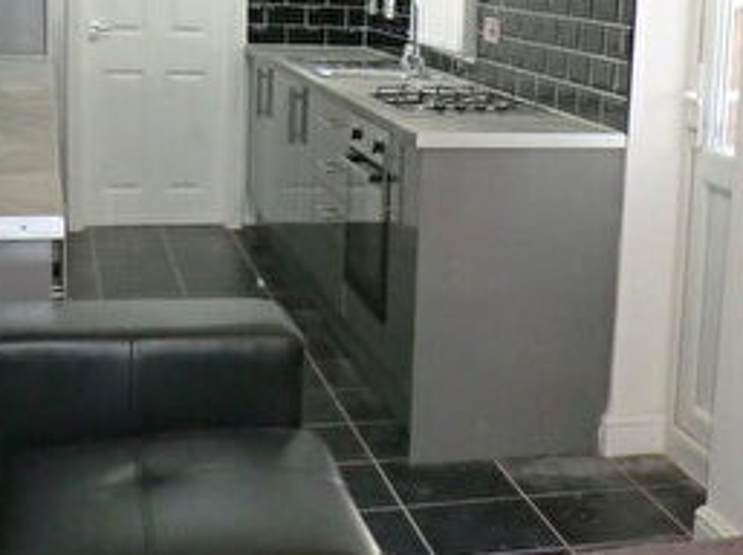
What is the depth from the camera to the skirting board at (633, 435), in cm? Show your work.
Edges: (598, 435), (668, 435)
Physical span across the view ≈ 19.5 cm
Span in the image = 668 − 598 = 70 px
Focal length ≈ 1400 px
Depth = focal length × physical span ÷ span in the image = 1400 × 19.5 ÷ 70 = 390.0 cm
